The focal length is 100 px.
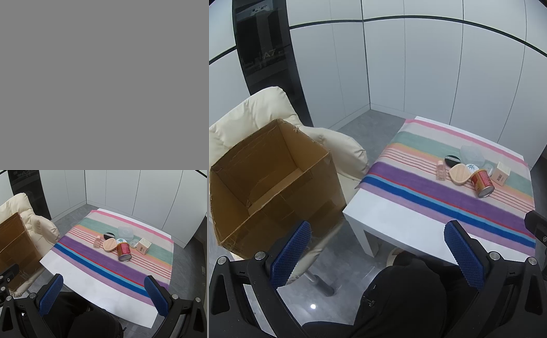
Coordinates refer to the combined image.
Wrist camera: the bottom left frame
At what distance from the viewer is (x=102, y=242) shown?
0.466m

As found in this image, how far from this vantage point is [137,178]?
0.834 metres

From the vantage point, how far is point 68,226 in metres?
1.239

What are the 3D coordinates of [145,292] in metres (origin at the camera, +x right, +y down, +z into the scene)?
(0.157, 0.150, 0.324)

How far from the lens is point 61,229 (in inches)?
47.62

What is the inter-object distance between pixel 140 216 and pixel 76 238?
3.514 feet

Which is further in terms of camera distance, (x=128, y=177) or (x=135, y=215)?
(x=135, y=215)

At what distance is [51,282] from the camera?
3.39 inches

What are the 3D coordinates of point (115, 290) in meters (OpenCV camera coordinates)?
(0.045, 0.132, 0.335)

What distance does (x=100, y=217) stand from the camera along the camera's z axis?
1.943 ft

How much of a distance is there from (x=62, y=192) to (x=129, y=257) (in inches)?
52.50

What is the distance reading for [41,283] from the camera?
31.84 inches

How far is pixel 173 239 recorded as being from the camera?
1101 millimetres

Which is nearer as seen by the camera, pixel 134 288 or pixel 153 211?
pixel 134 288

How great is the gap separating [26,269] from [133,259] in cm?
49.5

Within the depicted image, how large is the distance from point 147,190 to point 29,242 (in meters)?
1.221

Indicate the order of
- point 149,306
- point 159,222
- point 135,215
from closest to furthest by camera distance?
point 149,306 < point 159,222 < point 135,215
